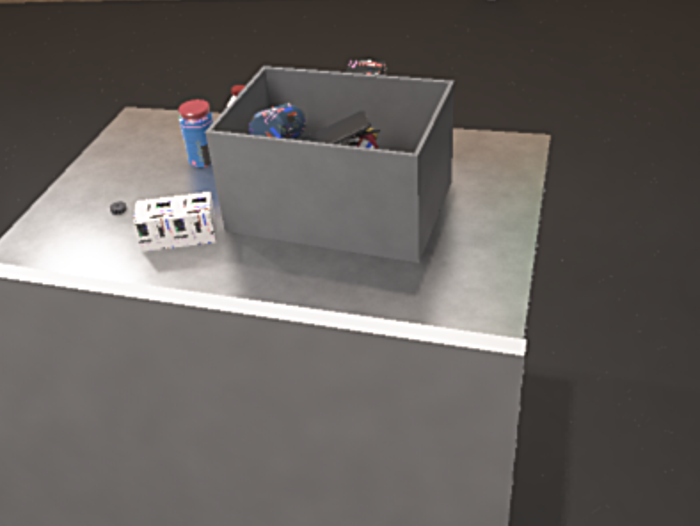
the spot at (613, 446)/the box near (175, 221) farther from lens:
The spot at (613, 446).
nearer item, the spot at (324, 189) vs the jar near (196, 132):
The spot at (324, 189).
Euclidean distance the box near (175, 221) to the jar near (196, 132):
0.3 m.
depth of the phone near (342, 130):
1.5 m.
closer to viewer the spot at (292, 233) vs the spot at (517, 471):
The spot at (292, 233).
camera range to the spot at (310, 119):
1.6 m.
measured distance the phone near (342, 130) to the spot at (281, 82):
0.2 m.
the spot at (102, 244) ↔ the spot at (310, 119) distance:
0.5 m.
